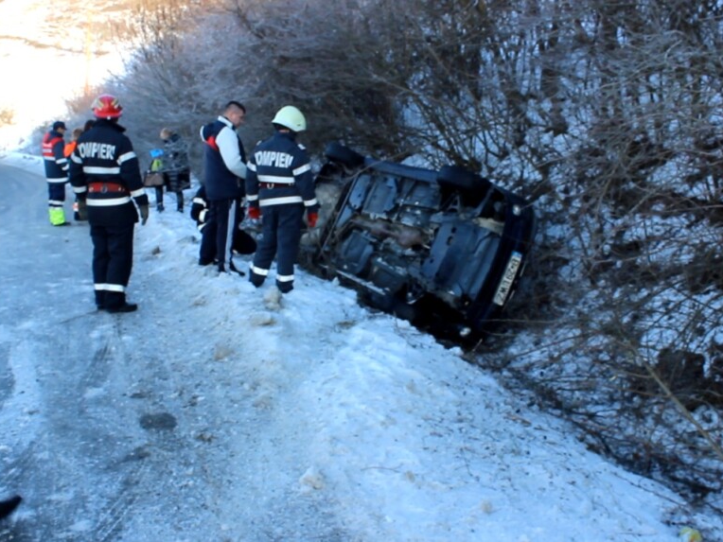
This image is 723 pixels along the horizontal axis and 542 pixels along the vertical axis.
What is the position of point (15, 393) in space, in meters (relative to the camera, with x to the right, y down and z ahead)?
(-2.39, 0.84, 4.70)

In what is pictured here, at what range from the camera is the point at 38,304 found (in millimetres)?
6660

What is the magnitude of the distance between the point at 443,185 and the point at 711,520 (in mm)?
3785

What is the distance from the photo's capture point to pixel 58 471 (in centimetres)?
376

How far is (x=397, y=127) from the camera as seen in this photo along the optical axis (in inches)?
391

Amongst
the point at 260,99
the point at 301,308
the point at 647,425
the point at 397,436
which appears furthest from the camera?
the point at 260,99

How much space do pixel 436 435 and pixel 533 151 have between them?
15.8ft

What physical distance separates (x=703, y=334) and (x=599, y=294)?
0.99 meters

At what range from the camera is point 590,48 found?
21.6 feet

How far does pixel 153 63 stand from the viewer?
16485mm

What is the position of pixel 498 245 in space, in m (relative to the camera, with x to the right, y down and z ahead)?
(1.23, -0.23, 6.28)

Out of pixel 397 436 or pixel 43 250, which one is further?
pixel 43 250

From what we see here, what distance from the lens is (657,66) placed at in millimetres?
4560

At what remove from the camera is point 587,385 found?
533cm

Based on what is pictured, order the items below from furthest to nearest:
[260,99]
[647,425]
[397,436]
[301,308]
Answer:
[260,99], [301,308], [647,425], [397,436]

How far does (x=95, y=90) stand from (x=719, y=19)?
101ft

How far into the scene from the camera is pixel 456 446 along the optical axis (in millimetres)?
4080

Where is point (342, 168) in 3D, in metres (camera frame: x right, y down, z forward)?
(-0.23, -1.21, 8.20)

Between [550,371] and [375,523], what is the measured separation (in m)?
2.87

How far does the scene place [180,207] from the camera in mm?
11791

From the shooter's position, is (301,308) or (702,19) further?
(301,308)

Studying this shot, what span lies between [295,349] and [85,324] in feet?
6.92
